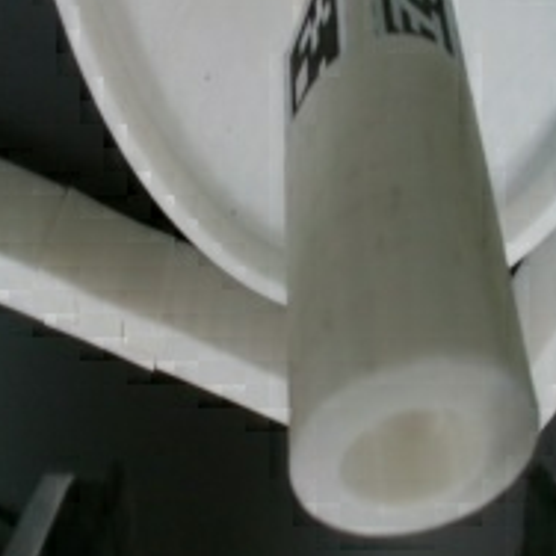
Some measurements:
[INFO] the spot at 149,1 observed depth (millimeters): 170
[INFO] 3D distance between the spot at 255,451 and the spot at 149,1 (millimeters): 179
[INFO] farther of the spot at 255,451 and the spot at 282,270: spot at 255,451
[INFO] nearer of the spot at 149,480 and the spot at 208,45: spot at 208,45
